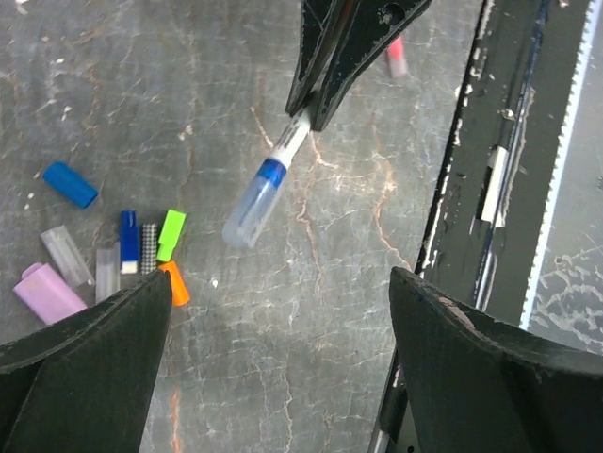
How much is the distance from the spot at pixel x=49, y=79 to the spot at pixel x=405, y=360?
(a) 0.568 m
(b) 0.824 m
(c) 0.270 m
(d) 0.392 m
c
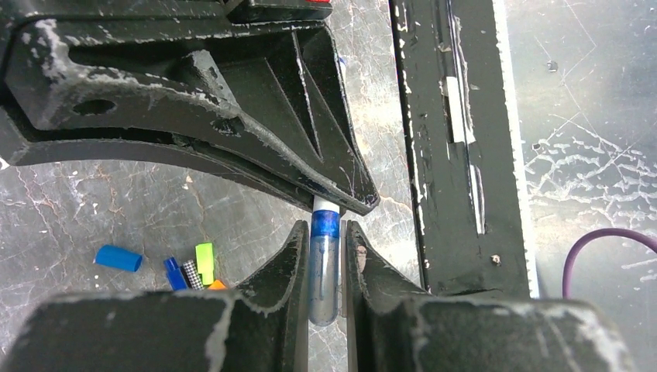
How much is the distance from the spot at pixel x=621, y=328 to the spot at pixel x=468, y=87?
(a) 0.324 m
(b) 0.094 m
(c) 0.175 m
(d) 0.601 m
a
